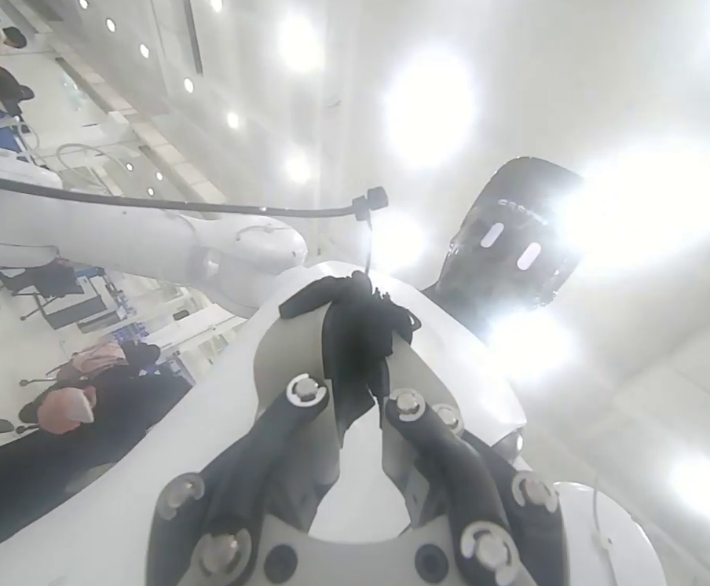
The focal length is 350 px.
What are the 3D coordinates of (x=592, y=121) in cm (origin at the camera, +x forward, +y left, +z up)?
(301.2, -203.3, 144.1)

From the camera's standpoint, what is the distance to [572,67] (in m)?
2.981

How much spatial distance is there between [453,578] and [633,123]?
3.823 meters

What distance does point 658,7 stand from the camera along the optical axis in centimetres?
253.0

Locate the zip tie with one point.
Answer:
[371, 203]

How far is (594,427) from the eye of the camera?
3954mm

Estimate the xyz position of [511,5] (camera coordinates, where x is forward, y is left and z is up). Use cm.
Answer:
(310.2, -134.7, 242.3)

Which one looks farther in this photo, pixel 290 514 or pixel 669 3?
pixel 669 3

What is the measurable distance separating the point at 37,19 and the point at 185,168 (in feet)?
11.634

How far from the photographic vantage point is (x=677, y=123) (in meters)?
2.641

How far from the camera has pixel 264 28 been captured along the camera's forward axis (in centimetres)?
449.3

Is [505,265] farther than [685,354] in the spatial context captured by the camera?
No

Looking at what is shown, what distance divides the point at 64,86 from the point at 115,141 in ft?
4.008

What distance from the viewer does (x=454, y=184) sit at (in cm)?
395.8

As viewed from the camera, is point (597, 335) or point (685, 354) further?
point (597, 335)

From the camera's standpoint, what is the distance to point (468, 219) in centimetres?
47.1

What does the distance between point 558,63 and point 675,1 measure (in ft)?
2.463

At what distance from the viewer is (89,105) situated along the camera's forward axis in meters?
6.383
